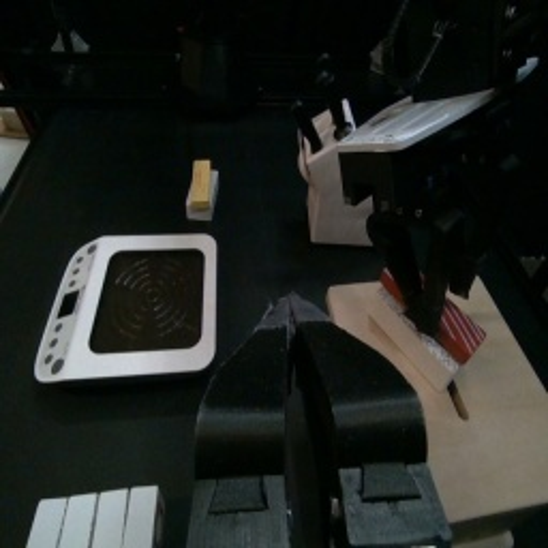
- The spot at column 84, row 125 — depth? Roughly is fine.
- around 61 centimeters
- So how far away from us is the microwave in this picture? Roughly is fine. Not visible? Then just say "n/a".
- n/a
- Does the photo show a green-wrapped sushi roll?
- no
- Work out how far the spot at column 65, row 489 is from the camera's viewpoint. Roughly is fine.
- around 28 centimeters
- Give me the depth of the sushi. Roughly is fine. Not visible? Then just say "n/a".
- around 25 centimeters
